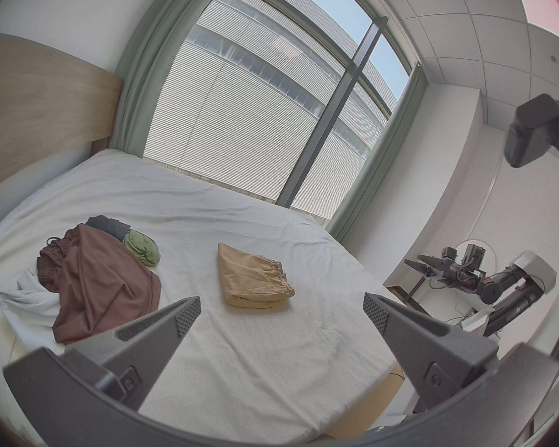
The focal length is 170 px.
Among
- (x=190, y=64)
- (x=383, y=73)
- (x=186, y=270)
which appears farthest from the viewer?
(x=383, y=73)

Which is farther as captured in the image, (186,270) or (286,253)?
(286,253)

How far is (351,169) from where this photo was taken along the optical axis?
1928mm

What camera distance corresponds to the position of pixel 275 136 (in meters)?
1.47

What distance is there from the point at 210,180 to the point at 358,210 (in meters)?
1.78

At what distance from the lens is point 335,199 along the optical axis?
205.5 centimetres

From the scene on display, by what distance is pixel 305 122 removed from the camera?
4.975 ft

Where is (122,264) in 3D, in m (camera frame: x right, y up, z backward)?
(-0.381, -0.106, -0.329)

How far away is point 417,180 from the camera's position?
172.8 centimetres

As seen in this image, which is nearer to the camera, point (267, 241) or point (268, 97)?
point (267, 241)

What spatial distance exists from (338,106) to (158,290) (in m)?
1.88

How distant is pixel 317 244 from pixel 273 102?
48.65 inches

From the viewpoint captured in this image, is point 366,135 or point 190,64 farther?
point 366,135

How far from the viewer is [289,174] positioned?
174.9 cm

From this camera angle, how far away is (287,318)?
1.740 ft

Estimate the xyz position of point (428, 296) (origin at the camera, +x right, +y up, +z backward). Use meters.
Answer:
(2.106, -1.069, -1.909)

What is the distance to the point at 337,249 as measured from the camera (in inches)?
55.45

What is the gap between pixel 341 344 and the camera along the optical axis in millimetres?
510

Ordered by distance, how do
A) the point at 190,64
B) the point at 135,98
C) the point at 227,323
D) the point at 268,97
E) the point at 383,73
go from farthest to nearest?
the point at 383,73 > the point at 268,97 > the point at 190,64 > the point at 135,98 > the point at 227,323

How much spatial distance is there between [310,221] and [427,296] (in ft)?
6.89

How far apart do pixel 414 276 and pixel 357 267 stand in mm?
1694

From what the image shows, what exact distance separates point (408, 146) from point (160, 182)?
8.757ft

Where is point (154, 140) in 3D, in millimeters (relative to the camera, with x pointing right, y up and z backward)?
(-934, 605, -1037)
